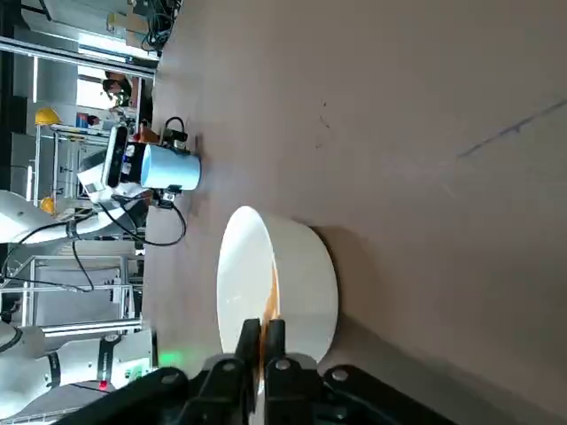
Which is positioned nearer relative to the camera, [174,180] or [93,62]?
[174,180]

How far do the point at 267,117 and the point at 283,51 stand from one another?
59 mm

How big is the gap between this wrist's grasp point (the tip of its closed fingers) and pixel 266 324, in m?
0.017

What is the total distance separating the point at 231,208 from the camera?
0.412 metres

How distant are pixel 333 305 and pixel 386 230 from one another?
0.056 m

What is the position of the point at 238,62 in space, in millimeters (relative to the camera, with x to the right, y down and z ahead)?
(-56, -186, 420)

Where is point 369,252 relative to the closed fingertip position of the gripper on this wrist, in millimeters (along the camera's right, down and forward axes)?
(55, -34, 30)

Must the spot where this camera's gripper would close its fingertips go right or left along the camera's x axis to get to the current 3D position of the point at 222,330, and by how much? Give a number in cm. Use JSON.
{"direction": "left", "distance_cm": 3.9}

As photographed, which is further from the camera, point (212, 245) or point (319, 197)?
point (212, 245)

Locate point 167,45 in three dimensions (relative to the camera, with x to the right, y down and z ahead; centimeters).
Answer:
(-38.4, -55.4, 112.0)

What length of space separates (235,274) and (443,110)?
0.188 meters

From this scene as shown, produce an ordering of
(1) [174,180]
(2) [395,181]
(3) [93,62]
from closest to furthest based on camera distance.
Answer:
(2) [395,181] → (1) [174,180] → (3) [93,62]

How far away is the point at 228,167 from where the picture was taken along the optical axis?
437 mm

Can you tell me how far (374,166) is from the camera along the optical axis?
186 millimetres

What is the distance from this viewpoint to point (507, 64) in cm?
12.3

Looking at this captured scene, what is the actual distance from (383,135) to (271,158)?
146mm

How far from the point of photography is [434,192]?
15.0cm

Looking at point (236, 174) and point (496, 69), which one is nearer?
point (496, 69)

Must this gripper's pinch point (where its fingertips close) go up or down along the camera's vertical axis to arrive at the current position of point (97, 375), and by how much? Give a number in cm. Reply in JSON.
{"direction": "down", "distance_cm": 38.5}

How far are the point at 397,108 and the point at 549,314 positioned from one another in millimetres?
110

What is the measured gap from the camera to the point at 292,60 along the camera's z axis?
284 millimetres

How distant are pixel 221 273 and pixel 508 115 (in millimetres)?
216

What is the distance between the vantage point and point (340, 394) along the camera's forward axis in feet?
0.316

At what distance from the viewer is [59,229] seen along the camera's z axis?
27.32 inches

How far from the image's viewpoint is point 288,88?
28.8 centimetres

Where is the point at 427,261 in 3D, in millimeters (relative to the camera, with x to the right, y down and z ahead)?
(63, 21, 151)

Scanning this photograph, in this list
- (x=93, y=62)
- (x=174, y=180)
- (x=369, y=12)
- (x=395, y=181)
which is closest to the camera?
(x=395, y=181)
